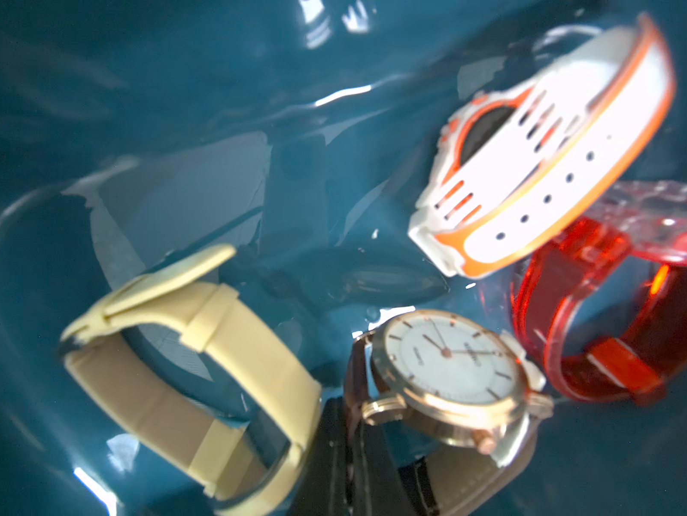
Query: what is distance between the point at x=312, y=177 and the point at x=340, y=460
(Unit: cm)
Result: 6.7 cm.
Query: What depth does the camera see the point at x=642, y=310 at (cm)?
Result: 11.2 cm.
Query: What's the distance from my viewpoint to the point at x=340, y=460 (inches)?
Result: 2.6 in.
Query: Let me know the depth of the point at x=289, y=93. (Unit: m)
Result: 0.073 m.
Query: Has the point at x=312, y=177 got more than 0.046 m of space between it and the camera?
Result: Yes.
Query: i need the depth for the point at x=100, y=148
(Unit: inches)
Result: 2.7 in.
